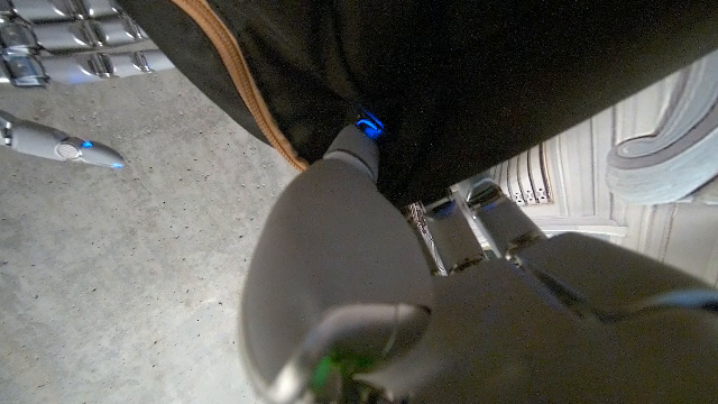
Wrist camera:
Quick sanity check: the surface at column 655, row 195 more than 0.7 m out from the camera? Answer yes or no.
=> no
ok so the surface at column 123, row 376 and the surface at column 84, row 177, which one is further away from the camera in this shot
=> surface at column 123, row 376
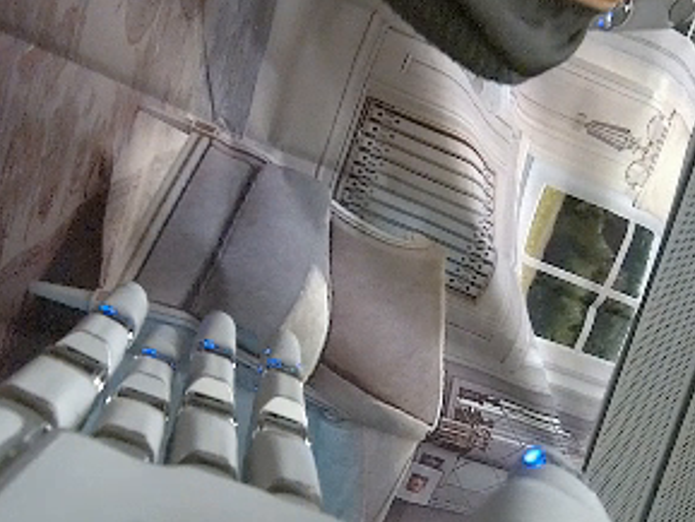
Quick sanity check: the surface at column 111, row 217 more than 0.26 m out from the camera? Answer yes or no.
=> yes
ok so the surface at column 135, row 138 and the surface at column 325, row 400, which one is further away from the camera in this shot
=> surface at column 325, row 400
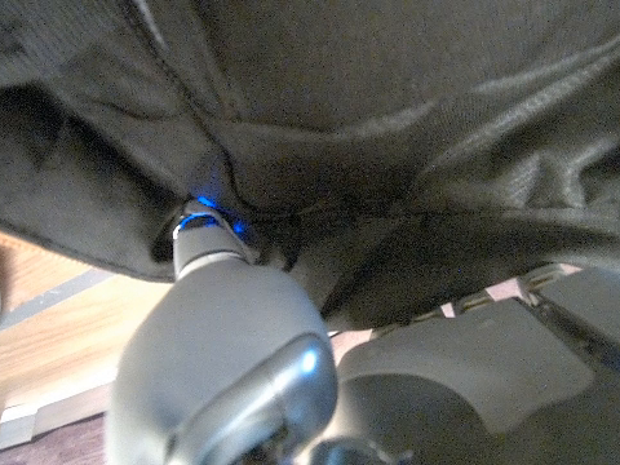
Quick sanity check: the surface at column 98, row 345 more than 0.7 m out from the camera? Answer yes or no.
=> no
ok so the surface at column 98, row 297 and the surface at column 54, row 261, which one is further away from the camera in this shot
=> surface at column 98, row 297
